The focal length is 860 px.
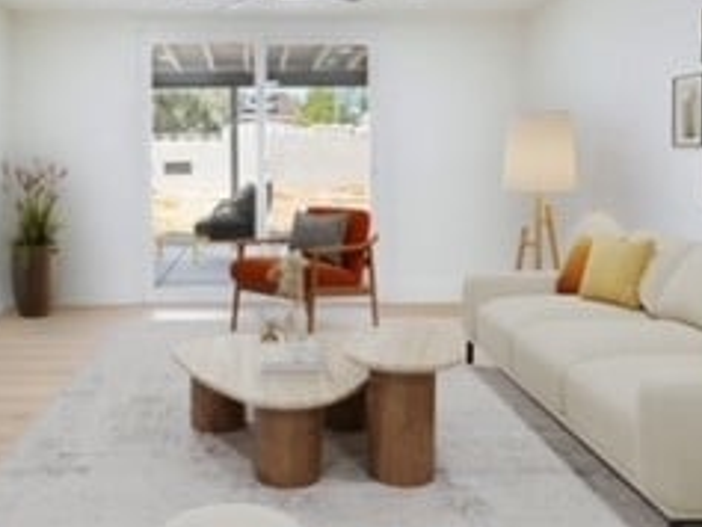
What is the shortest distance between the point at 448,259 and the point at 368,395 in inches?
170

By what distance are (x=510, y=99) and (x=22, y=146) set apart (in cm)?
428

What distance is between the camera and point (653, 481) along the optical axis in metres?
2.80

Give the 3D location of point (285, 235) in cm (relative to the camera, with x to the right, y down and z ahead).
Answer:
(-59, -27, 741)

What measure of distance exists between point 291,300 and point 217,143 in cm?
398

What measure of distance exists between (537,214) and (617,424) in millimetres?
3397

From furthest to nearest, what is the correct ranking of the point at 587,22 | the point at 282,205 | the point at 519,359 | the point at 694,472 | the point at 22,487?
the point at 282,205 → the point at 587,22 → the point at 519,359 → the point at 22,487 → the point at 694,472

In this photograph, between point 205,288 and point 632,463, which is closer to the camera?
point 632,463

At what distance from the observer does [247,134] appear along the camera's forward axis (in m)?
7.39

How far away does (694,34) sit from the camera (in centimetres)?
480

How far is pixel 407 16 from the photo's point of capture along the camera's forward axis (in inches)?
290

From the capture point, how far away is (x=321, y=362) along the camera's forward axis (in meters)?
3.65

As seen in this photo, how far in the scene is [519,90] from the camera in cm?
760

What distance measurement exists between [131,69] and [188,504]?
191 inches

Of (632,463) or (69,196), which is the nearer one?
(632,463)

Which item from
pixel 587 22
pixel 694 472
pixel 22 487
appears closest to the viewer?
pixel 694 472

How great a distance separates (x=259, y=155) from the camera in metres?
7.39

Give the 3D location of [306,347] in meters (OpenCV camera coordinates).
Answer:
(-0.20, 0.34, 3.66)

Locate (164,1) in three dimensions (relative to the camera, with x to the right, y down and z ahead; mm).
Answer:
(-1496, -2094, 6522)

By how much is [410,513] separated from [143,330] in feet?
11.6

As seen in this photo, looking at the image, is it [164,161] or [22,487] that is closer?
[22,487]

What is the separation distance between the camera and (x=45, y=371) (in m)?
5.01

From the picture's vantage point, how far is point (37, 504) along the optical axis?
122 inches
